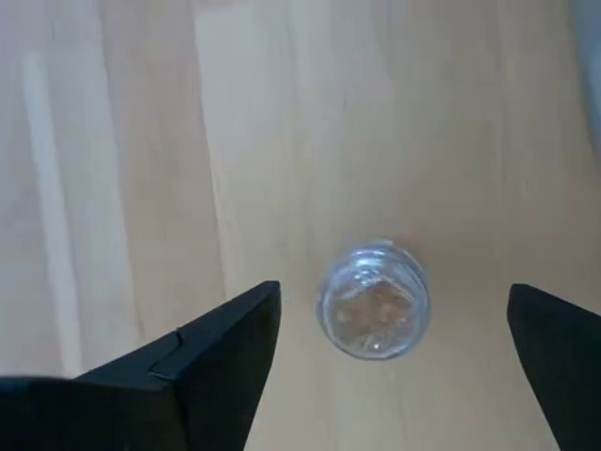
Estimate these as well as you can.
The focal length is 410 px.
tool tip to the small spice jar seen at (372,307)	0.024 meters
